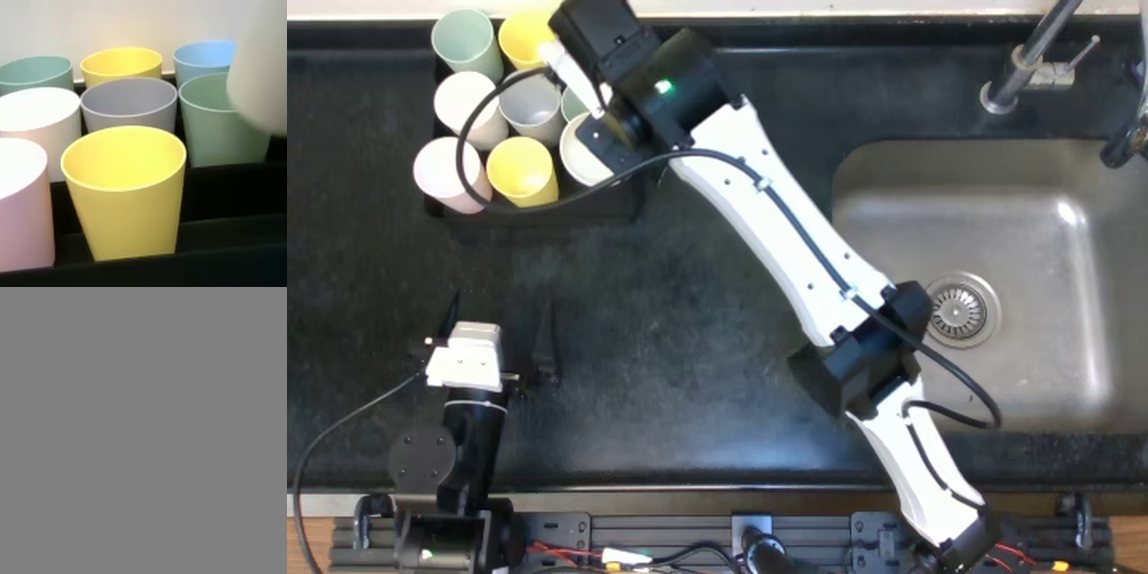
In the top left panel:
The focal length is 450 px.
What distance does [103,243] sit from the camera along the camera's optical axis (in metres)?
0.258

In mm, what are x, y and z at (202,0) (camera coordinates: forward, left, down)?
(450, -58, -139)

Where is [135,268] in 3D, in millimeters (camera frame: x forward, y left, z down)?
(257, 4, 73)

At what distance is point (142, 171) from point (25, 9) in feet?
0.833

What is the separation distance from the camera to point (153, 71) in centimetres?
39.3

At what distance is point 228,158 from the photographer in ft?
1.073

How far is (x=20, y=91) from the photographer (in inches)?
14.37

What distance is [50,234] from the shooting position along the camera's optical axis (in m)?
0.288

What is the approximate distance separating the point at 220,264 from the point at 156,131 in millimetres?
90

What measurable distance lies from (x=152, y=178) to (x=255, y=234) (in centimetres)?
9.1

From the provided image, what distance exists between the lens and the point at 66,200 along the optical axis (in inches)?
12.75

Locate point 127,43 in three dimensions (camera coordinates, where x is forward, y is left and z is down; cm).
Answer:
(47.2, 1.6, -10.3)

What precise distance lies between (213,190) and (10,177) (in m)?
0.141

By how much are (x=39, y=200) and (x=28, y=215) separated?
1.1cm

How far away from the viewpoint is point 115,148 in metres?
0.295

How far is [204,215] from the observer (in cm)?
33.3

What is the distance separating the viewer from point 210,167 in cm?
31.6
